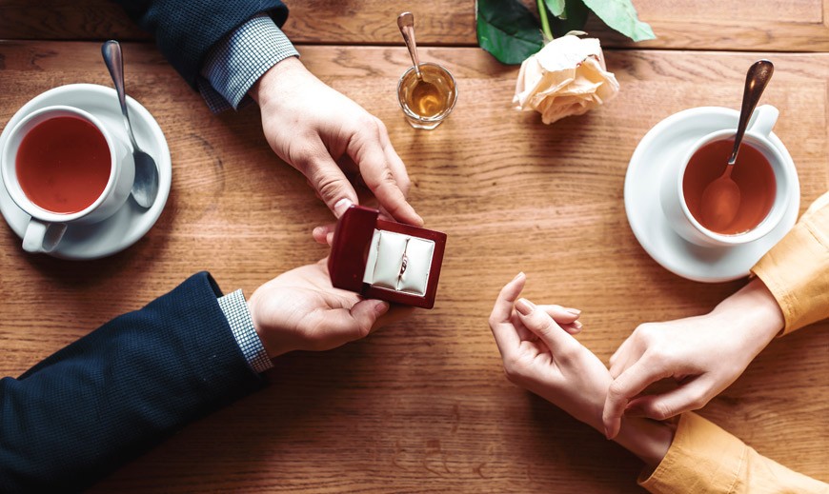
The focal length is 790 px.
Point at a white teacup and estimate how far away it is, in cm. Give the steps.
Location: (750, 139)
Endpoints: (674, 229), (778, 114)
Size in the image = √((778 − 674)² + (229 − 114)²) = 155 px
Actual size ≈ 12.5 cm
Distance = focal length × actual size / size in the image = 790 × 12.5 / 155 = 63.7 cm
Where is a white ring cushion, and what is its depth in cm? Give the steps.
Location: (394, 262)
Endpoints: (369, 255), (429, 268)
Size in the image = √((429 − 369)² + (268 − 255)²) = 61 px
Actual size ≈ 4.2 cm
Distance = focal length × actual size / size in the image = 790 × 4.2 / 61 = 54.4 cm
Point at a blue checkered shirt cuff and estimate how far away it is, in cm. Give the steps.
Location: (242, 62)
Endpoints: (205, 101), (276, 26)
Size in the image = √((276 − 205)² + (101 − 26)²) = 103 px
Actual size ≈ 8.9 cm
Distance = focal length × actual size / size in the image = 790 × 8.9 / 103 = 68.3 cm
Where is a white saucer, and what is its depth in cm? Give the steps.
Location: (652, 209)
Endpoints: (657, 124), (726, 280)
Size in the image = √((726 − 657)² + (280 − 124)²) = 171 px
Actual size ≈ 14.7 cm
Distance = focal length × actual size / size in the image = 790 × 14.7 / 171 = 67.9 cm
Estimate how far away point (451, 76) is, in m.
0.698
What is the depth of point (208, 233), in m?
0.700
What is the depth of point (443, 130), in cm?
70.9
